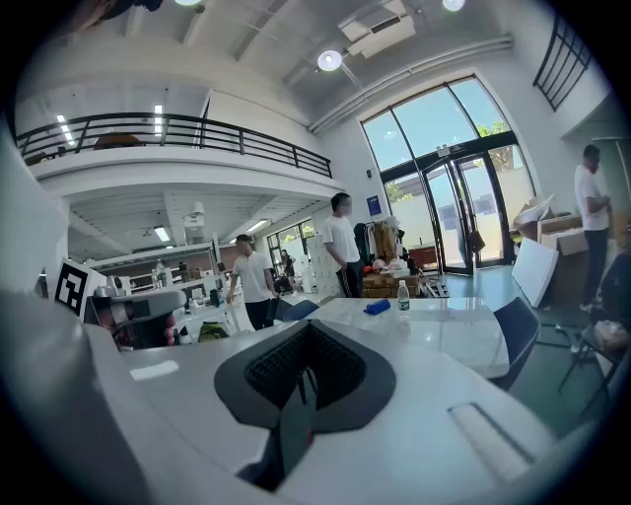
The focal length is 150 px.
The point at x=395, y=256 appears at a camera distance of 2.8 m.
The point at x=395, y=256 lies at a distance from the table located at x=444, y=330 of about 2.6 m.
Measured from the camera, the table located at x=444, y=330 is 0.5 m away.
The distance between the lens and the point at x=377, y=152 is 3.2 m.
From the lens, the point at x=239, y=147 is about 2.1 m away.
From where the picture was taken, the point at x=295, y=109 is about 3.0 m away.
